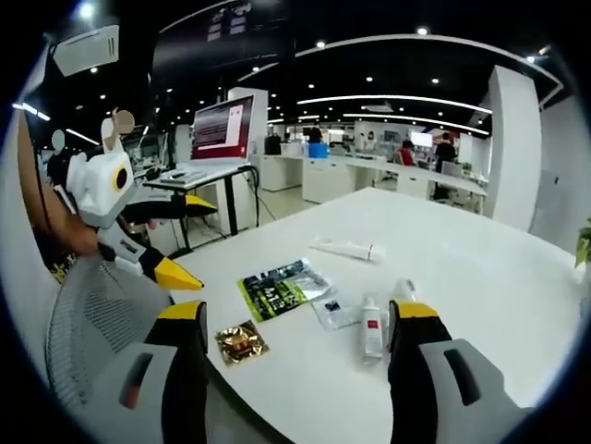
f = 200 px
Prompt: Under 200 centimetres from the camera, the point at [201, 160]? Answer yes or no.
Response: Yes.

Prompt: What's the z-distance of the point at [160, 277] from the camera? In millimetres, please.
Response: 144 millimetres.

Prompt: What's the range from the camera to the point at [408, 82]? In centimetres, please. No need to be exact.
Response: 306 centimetres.

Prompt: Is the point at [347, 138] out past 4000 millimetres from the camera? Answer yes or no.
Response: Yes.

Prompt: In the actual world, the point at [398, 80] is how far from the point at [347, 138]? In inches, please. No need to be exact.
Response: 87 inches.

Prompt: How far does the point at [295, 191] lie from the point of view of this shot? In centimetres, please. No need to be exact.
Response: 395 centimetres.

